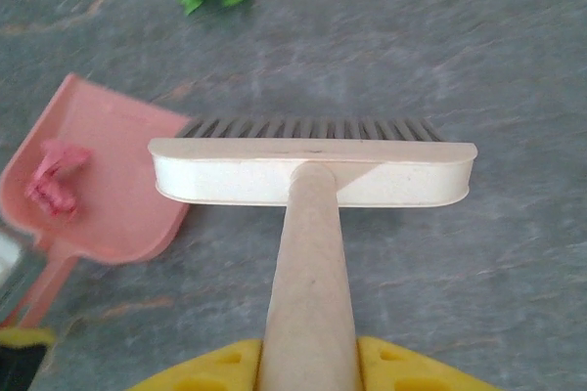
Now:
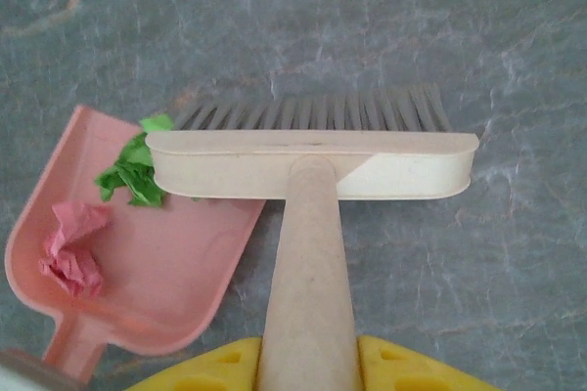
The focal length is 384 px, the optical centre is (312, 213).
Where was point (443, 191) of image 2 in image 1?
moved
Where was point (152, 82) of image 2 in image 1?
[155, 74]
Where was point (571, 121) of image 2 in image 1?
[488, 120]
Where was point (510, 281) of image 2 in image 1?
[439, 243]
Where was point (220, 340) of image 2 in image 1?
[199, 288]
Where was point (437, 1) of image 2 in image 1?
[388, 25]
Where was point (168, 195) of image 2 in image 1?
hidden
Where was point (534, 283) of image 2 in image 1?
[458, 245]
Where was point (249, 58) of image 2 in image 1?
[238, 60]
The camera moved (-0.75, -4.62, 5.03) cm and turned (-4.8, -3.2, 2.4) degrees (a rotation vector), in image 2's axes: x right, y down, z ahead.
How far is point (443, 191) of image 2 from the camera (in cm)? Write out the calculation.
Match in image 1: it moved, so can't triangulate
Depth ≈ 17.8 cm
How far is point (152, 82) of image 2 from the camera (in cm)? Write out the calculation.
Match in image 1: (155, 74)
Lens distortion: small
With the camera's turn undone = (155, 74) rotated by (4.8, 3.2, -2.4) degrees = (168, 46)
Shift in y = 46 − 82 = -36 px
Pixels from centre = 46 − 213 = -167 px
Depth = (focal length × move down − pixels from centre × move ahead) / shift = (384 × (-4.62) − (-167) × 5.03) / (-36) = (-1774.08 − (-840.01)) / (-36) = -934.07 / (-36) = 25.9 cm
